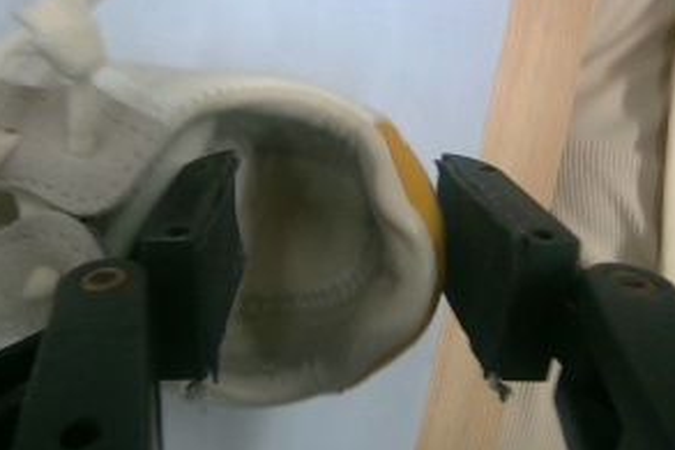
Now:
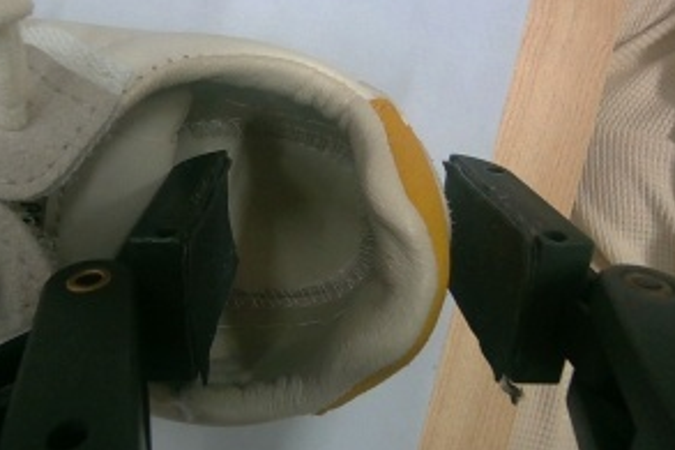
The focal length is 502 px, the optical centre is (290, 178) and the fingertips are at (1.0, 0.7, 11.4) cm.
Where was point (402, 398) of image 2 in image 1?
[400, 390]
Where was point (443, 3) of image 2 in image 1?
[428, 29]
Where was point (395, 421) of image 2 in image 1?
[396, 412]
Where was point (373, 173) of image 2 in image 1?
[380, 183]
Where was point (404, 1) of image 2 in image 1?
[393, 28]
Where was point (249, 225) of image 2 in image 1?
[263, 234]
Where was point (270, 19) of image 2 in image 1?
[274, 48]
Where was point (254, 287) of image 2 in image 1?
[267, 290]
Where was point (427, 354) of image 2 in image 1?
[424, 347]
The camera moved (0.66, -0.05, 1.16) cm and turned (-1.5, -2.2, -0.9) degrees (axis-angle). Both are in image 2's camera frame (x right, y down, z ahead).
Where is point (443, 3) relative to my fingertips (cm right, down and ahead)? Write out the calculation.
Same point in image 1: (428, 29)
Lens distortion: small
Without the rotation = (428, 29) rotated by (1.5, 2.2, 0.9) degrees = (453, 15)
Disparity in y = 15 - 3 = 12 px
Pixels from centre = 15 - 178 = -163 px
Depth = (focal length * move down - pixels from centre * move ahead) / disparity = (502 * (-0.05) - (-163) * 1.16) / 12 = (-25.1 - (-189.08)) / 12 = 163.98 / 12 = 13.7 cm
Right of the camera = (x - centre x) * depth / focal length = (443 - 290) * 13.7 / 502 = 4.2 cm
Down from the camera = (y - centre y) * depth / focal length = (3 - 178) * 13.7 / 502 = -4.8 cm
From the fingertips = (right, down, depth) - fingertips = (4.2, -4.8, 13.7) - (1.0, 0.7, 11.4) = (3.2, -5.5, 2.3) cm
Between the fingers? no
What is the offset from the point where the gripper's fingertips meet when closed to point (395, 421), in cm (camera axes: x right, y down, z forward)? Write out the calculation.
Same point in image 1: (396, 412)
Lens distortion: small
Without the rotation = (396, 412) rotated by (1.5, 2.2, 0.9) degrees = (411, 400)
Disparity in y = 400 - 421 = -21 px
Pixels from centre = 400 - 178 = 222 px
Depth = (focal length * move down - pixels from centre * move ahead) / disparity = (502 * (-0.05) - 222 * 1.16) / (-21) = (-25.1 - 257.52) / (-21) = -282.62 / (-21) = 13.5 cm
Right of the camera = (x - centre x) * depth / focal length = (395 - 290) * 13.5 / 502 = 2.8 cm
Down from the camera = (y - centre y) * depth / focal length = (421 - 178) * 13.5 / 502 = 6.5 cm
From the fingertips = (right, down, depth) - fingertips = (2.8, 6.5, 13.5) - (1.0, 0.7, 11.4) = (1.8, 5.8, 2.1) cm
Between the fingers? no
